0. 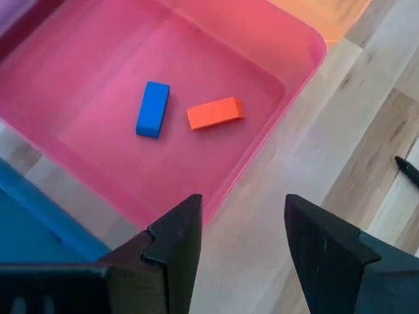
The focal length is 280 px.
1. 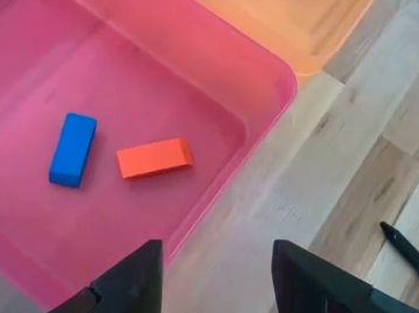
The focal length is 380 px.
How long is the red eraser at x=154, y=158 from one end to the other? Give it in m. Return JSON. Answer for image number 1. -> {"answer_m": 0.050}
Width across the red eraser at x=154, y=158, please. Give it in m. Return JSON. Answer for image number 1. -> {"answer_m": 0.020}
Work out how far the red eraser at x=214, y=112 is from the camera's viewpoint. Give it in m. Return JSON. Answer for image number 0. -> {"answer_m": 0.250}
